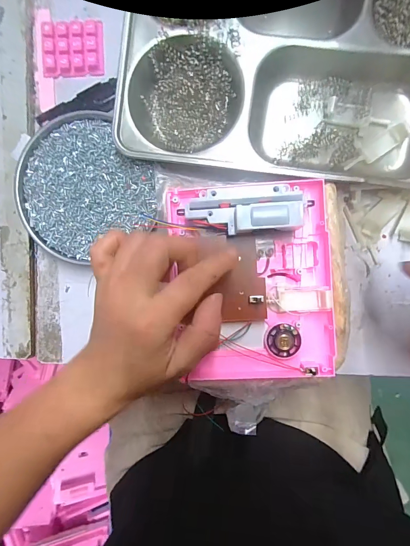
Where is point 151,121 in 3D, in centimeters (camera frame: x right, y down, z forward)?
(-5.0, -14.3, 29.9)

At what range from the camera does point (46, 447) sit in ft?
0.776

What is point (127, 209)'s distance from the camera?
0.301 metres

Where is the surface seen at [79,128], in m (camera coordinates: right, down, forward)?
(-0.116, -0.133, 0.293)

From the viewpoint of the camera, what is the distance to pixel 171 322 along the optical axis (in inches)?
8.02

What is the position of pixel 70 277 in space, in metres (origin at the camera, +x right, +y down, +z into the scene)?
(-0.136, 0.005, 0.320)

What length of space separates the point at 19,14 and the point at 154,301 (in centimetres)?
31.8

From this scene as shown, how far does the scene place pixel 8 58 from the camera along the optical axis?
1.003ft

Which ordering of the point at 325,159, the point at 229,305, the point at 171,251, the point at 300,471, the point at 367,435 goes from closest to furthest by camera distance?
the point at 171,251, the point at 229,305, the point at 325,159, the point at 300,471, the point at 367,435

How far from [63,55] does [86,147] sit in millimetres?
93

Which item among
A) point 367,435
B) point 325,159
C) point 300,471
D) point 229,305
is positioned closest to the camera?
point 229,305

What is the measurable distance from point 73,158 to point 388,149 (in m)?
0.292

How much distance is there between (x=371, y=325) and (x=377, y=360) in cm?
3.3

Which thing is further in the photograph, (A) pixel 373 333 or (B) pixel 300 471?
(B) pixel 300 471

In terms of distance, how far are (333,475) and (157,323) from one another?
0.918 ft

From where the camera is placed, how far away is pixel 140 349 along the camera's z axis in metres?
0.202

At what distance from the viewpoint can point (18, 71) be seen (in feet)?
1.006

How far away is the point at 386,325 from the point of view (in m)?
0.300

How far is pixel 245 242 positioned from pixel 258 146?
9.0 centimetres

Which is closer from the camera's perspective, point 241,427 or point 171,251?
point 171,251

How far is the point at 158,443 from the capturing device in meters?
0.375

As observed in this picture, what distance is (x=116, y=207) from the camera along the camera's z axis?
302 millimetres
